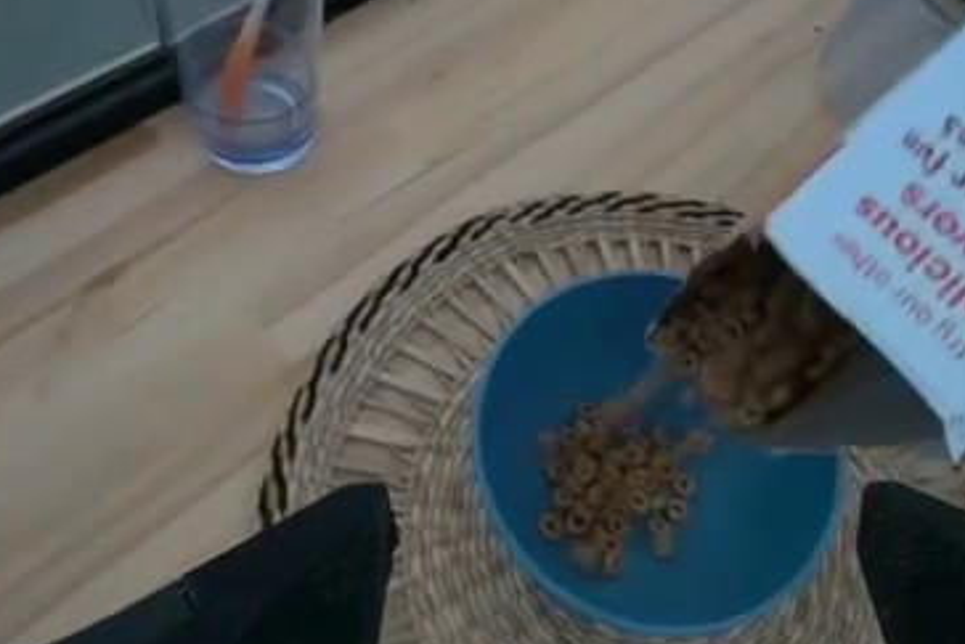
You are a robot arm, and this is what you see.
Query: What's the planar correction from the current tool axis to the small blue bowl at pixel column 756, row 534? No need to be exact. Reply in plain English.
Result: 3 inches right and 5 inches down, roughly.
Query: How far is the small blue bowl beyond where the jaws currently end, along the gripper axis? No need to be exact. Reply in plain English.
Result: About 9 inches along the axis.
